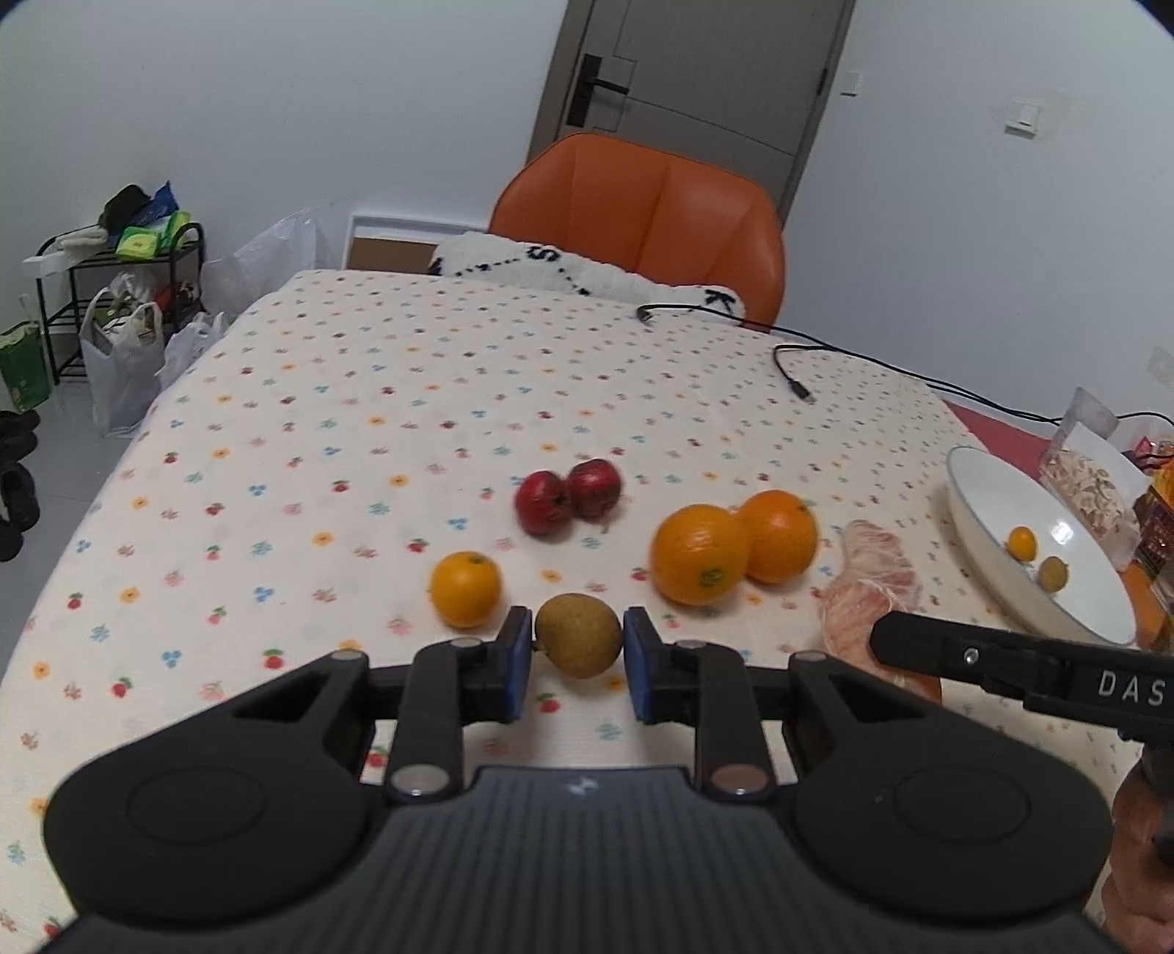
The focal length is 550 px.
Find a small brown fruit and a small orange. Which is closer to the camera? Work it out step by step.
Small brown fruit: pixel (579, 635), depth ≈ 14.9 cm
Small orange: pixel (465, 589), depth ≈ 17.0 cm
Comparison: 14.9 < 17.0
Closer to the camera: small brown fruit
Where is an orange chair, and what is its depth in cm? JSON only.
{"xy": [638, 213], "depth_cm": 81.9}
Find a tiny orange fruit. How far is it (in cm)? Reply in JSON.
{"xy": [1021, 543], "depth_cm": 29.6}
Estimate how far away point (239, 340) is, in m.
0.289
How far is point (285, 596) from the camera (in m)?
0.167
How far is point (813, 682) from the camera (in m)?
0.086
